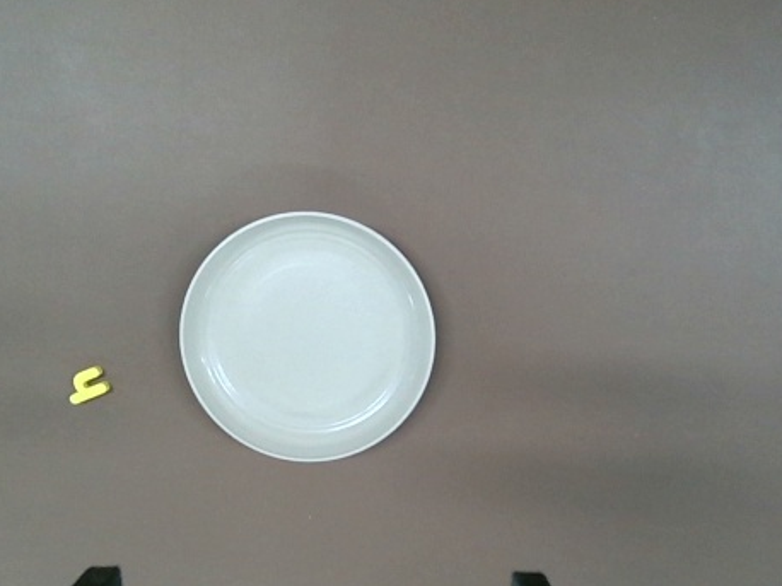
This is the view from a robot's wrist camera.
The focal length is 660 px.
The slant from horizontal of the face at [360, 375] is 2°.
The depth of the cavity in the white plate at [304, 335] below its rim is 2 cm.
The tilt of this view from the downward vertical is 7°.
